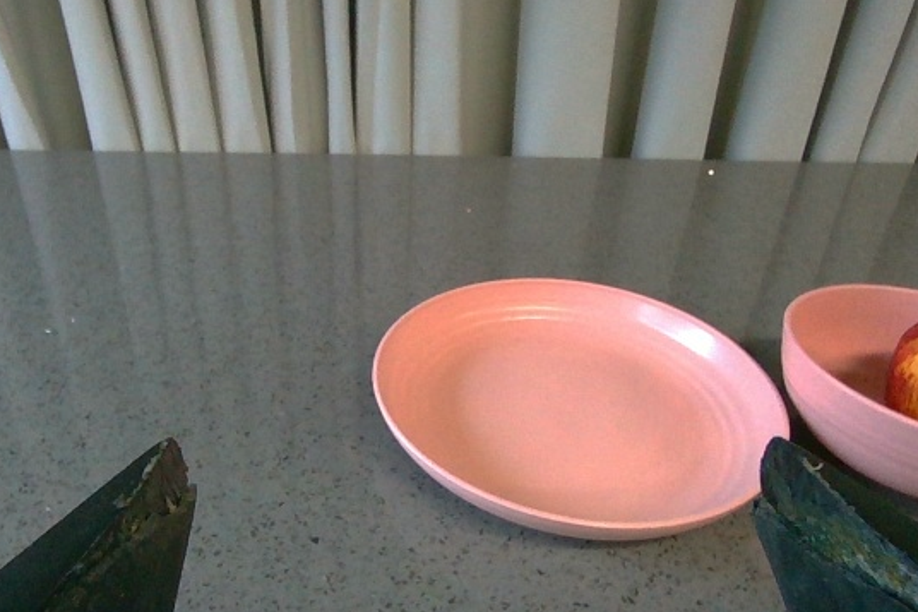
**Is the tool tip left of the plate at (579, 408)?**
yes

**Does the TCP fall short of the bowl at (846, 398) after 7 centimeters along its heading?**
yes

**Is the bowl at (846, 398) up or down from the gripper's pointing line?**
down

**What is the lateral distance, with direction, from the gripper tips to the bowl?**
right 17 centimeters

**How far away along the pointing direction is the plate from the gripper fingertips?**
about 20 centimeters

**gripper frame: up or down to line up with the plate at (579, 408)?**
down

